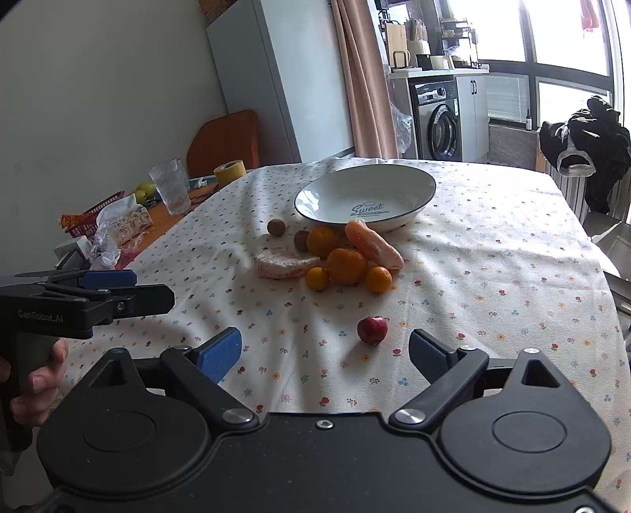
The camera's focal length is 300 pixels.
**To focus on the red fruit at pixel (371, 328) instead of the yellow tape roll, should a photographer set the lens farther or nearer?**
nearer

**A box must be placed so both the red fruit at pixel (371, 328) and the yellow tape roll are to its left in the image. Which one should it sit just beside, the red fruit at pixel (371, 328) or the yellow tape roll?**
the red fruit

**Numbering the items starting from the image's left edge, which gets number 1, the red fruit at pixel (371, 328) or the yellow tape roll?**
the yellow tape roll

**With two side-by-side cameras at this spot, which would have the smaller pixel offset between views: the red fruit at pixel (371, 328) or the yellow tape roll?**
the yellow tape roll

